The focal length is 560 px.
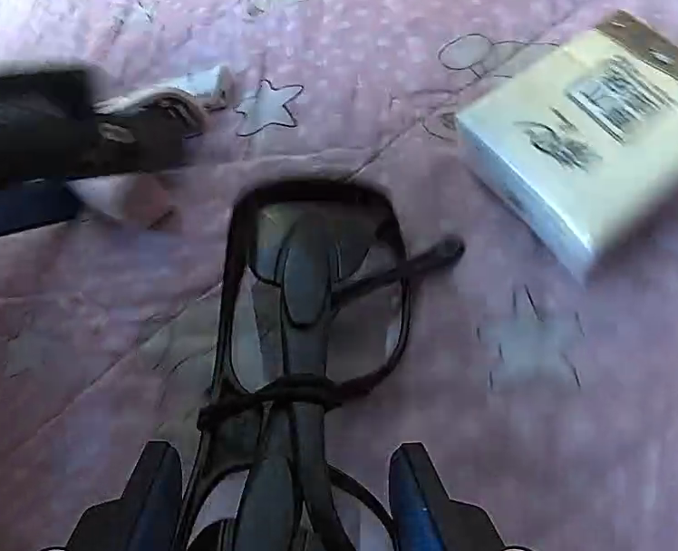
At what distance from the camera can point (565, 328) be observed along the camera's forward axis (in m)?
0.138

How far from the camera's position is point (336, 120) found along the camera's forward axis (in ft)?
0.620

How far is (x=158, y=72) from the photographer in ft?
0.762

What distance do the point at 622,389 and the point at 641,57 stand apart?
0.308ft

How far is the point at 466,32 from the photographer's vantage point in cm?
19.1

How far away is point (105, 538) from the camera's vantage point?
0.247 feet

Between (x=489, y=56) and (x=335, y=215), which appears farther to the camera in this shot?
(x=489, y=56)

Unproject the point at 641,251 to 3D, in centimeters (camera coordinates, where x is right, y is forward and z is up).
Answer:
(8.5, 14.0, 0.8)

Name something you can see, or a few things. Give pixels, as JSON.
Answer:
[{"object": "black glasses", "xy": [294, 423]}]

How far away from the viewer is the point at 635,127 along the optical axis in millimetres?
129

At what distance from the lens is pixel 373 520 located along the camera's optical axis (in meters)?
0.132

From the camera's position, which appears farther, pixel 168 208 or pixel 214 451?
pixel 168 208

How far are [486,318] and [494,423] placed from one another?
0.092 ft

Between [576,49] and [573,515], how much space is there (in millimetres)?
127

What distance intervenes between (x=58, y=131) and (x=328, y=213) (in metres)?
0.069

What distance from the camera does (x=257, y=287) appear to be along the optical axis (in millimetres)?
130

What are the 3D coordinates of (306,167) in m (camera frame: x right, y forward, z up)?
(-0.010, 0.183, 0.036)

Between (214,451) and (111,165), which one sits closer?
(214,451)
